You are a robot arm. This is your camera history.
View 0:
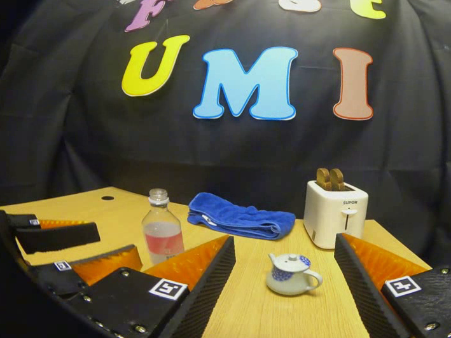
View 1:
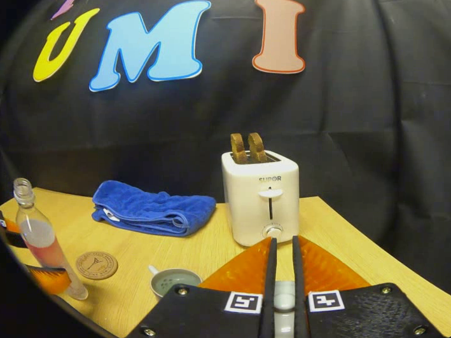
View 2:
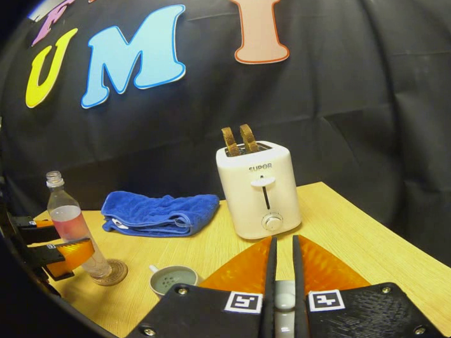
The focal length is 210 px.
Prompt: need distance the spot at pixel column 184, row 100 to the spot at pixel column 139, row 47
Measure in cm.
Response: ~23.8 centimeters

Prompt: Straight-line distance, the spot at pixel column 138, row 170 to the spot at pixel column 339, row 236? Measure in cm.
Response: ~52.5 centimeters

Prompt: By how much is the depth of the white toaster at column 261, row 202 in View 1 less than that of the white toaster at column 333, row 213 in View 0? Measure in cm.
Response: 8.3 centimeters

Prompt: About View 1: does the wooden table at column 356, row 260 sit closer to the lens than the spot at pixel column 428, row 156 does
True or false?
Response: true

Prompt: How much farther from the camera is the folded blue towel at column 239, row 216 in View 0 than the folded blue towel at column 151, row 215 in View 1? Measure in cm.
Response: 17.3 centimeters

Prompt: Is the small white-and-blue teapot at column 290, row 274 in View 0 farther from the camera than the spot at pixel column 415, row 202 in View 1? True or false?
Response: false

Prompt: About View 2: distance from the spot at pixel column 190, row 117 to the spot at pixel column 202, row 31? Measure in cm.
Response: ~28.7 centimeters

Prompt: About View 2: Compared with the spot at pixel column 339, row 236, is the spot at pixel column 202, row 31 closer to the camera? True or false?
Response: false

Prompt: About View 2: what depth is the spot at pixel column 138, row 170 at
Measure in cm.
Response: ~55.4 centimeters

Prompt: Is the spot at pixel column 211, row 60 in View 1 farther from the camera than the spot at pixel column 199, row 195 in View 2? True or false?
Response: false

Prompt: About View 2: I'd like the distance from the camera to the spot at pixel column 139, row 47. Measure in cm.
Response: ~45.0 centimeters

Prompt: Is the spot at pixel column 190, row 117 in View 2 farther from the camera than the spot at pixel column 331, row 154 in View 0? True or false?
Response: false

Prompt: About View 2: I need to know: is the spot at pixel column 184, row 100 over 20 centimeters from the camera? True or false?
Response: true

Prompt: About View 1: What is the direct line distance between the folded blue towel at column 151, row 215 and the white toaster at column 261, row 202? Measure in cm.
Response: ~26.7 centimeters

